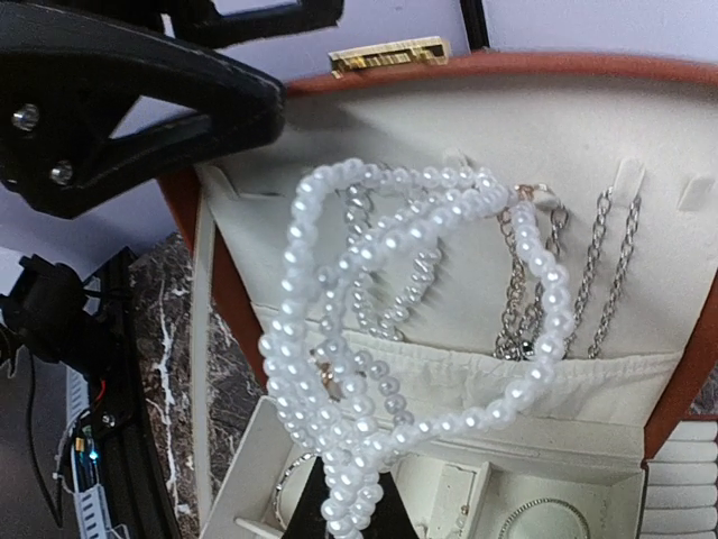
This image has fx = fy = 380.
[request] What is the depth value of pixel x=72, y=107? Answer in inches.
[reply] 3.0 inches
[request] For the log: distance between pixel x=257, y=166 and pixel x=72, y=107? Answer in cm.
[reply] 8.1 centimeters
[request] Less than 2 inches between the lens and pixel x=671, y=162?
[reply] no
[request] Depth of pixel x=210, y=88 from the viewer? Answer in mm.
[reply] 71 millimeters
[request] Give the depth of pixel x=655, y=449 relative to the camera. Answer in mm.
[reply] 127 millimeters
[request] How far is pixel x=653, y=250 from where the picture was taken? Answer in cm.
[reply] 10.1 centimeters
